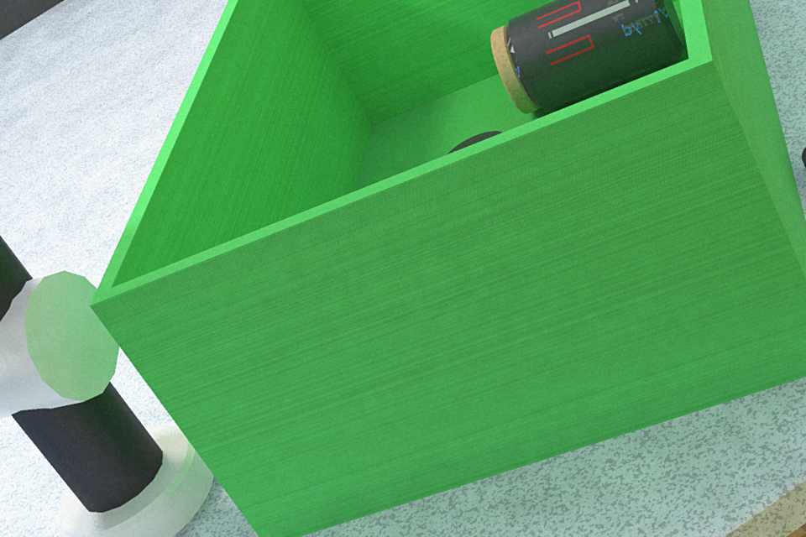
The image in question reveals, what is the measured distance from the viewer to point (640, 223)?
0.84 metres

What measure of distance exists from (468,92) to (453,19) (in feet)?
0.24

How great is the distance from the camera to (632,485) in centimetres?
88.7

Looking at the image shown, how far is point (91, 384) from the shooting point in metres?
1.02

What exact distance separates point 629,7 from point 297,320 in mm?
497

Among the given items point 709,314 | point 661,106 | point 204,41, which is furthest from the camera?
point 204,41

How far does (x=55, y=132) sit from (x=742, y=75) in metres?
1.24

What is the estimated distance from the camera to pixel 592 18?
4.126 ft

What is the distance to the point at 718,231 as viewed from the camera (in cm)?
84.0

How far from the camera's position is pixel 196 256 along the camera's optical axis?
893mm

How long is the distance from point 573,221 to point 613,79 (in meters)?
0.47

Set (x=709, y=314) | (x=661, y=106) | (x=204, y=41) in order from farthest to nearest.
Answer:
(x=204, y=41) > (x=709, y=314) > (x=661, y=106)

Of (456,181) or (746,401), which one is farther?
(746,401)

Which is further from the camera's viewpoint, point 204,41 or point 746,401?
point 204,41

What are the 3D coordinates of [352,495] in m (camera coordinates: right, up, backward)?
(-0.033, -0.150, -0.978)

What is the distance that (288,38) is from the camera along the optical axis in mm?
1358

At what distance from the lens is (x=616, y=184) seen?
828 millimetres

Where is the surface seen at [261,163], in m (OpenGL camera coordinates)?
(-0.114, 0.085, -1.200)

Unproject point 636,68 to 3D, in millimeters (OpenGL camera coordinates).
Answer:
(201, 172, -1276)

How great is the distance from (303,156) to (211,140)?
6.84 inches

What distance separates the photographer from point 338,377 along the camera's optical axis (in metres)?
0.92

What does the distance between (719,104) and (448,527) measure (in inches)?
12.65

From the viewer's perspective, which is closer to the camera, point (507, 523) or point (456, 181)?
point (456, 181)
